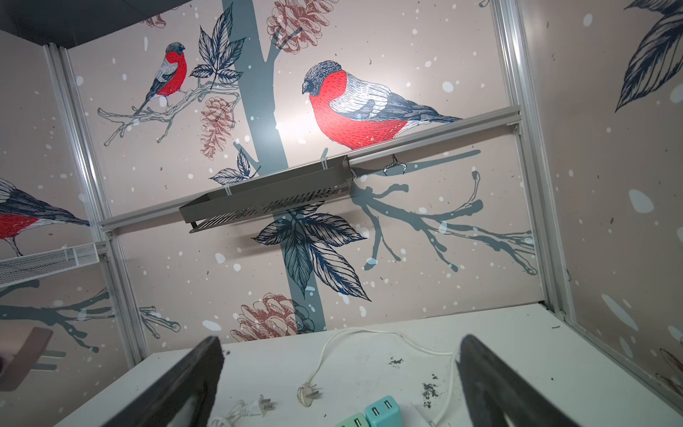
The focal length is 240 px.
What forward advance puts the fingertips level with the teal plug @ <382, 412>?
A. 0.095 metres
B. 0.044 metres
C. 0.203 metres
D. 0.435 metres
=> A
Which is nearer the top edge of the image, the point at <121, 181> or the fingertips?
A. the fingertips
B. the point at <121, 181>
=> B
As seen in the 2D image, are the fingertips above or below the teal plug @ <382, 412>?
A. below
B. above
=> B
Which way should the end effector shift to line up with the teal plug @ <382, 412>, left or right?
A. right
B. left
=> A
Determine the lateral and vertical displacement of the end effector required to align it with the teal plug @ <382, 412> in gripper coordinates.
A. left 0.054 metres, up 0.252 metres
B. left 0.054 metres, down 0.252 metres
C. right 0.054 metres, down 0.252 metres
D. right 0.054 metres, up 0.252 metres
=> C
